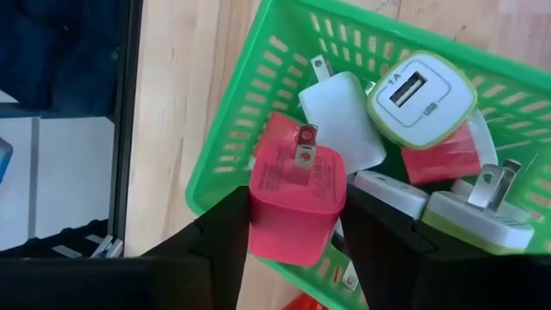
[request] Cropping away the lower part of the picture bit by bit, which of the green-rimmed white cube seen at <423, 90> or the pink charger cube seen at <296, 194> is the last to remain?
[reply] The green-rimmed white cube.
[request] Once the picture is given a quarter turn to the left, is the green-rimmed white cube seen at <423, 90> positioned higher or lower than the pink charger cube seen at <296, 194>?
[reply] Higher.
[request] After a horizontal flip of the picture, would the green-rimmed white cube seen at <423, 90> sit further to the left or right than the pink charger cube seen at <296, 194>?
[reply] Left.
